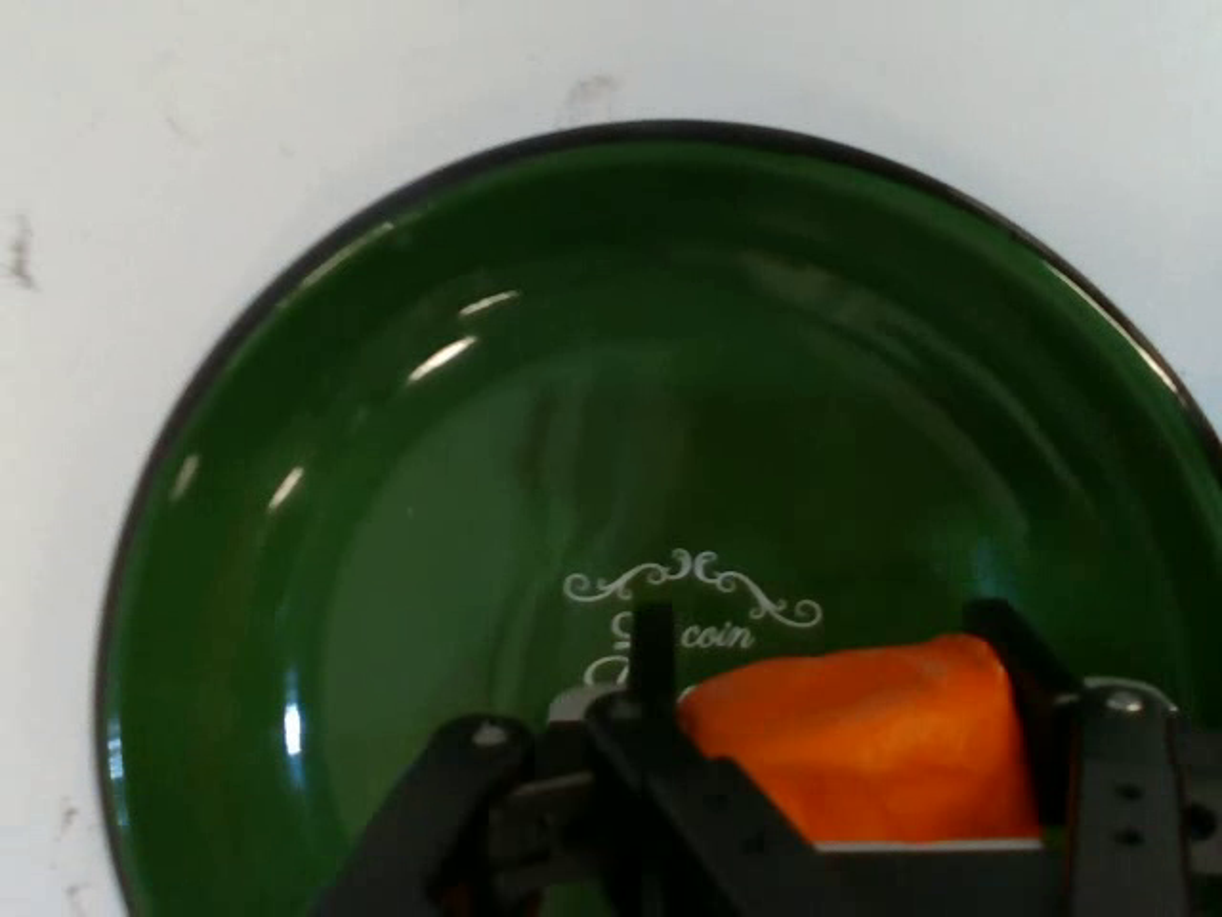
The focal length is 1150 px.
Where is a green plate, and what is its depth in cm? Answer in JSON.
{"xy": [745, 373], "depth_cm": 24.3}
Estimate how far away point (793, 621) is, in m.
0.240
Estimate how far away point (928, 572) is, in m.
0.234
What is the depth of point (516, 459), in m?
0.253
